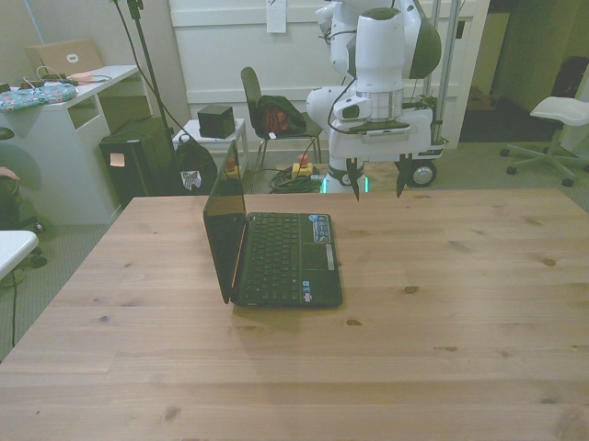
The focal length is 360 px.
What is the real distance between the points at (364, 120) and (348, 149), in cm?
6.2
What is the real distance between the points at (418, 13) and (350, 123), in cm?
27.6
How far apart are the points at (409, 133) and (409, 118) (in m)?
0.03
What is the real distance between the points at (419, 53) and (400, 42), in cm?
9.3
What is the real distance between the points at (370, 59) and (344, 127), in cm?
12.3
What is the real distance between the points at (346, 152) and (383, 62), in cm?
17.2
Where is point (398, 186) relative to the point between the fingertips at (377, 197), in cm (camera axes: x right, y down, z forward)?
3.8, -2.1, -2.4
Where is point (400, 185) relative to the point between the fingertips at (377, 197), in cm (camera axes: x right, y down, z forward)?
4.2, -2.3, -2.5
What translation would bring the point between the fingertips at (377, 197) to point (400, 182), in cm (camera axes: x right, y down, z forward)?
4.1, -2.8, -2.7
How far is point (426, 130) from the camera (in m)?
0.68
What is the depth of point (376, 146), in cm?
69.2
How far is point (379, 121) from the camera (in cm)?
65.8
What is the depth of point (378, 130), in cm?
68.1
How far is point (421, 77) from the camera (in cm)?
71.1
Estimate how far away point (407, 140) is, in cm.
68.6
